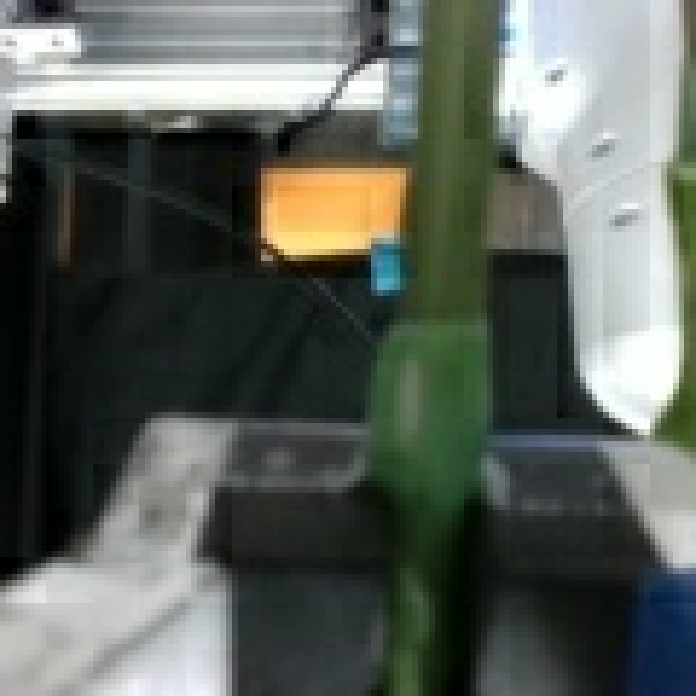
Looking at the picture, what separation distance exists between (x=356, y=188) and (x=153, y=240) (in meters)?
0.56

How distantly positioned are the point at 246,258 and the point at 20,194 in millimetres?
956

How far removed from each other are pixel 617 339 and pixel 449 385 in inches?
12.18

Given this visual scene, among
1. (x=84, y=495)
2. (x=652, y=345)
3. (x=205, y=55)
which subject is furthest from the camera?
(x=84, y=495)

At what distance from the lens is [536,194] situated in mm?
2220

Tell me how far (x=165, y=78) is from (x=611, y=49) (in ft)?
1.05

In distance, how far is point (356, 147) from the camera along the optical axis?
227.5 centimetres

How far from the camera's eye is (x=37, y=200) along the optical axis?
1.15 m

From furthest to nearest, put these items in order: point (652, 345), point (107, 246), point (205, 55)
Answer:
point (107, 246), point (205, 55), point (652, 345)

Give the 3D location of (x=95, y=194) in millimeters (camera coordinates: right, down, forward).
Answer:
(-661, -427, 2087)

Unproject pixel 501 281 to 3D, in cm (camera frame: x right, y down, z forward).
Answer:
(16.2, -12.2, 113.3)

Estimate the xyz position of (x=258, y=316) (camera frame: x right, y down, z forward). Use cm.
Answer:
(-15.4, -7.8, 114.6)

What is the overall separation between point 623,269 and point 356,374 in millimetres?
784

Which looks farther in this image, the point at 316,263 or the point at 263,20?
the point at 316,263

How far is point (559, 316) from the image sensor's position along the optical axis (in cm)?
112.9

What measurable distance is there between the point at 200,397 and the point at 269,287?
17.0 centimetres

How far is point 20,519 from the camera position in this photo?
106.1 centimetres

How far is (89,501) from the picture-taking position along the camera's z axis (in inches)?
43.60

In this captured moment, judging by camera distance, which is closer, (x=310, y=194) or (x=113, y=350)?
(x=113, y=350)

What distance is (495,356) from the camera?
111.7 centimetres

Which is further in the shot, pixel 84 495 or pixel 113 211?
pixel 113 211

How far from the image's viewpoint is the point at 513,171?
2220 mm

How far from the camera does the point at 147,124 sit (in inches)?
76.72
